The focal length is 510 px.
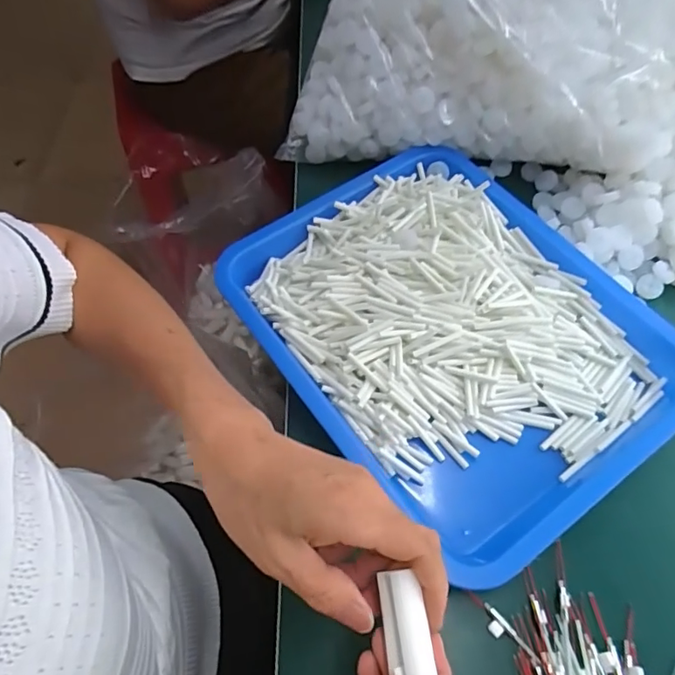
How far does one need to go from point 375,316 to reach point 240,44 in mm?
674

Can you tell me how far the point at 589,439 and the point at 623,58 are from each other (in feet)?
1.008

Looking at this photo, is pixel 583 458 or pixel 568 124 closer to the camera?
pixel 583 458

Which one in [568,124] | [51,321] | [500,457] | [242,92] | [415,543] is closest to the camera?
[415,543]

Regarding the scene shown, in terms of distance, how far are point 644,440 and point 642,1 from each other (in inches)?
15.07

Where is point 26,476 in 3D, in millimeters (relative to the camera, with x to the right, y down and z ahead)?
(-156, 70, 260)

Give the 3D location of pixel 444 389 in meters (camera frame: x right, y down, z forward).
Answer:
(0.081, 0.040, 0.384)

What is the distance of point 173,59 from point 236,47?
109 millimetres

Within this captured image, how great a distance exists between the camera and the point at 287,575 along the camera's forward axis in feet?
0.781

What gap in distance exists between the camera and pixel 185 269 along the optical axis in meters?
1.026

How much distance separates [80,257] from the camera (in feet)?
1.182

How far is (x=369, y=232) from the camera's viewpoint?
0.444 meters

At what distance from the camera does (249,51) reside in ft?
2.838

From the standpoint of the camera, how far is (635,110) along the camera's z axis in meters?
0.436

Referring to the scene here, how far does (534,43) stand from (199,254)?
74.8 cm

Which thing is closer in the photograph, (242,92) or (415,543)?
(415,543)

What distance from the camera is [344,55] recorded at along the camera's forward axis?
49.2 cm

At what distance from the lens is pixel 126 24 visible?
83.8cm

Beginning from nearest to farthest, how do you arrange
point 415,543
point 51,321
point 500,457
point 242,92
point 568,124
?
1. point 415,543
2. point 51,321
3. point 500,457
4. point 568,124
5. point 242,92

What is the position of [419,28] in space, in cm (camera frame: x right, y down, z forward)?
(7.1, -26.4, 45.6)

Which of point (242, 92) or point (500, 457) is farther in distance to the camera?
point (242, 92)

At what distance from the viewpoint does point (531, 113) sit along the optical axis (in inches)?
17.92

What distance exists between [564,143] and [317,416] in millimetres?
321
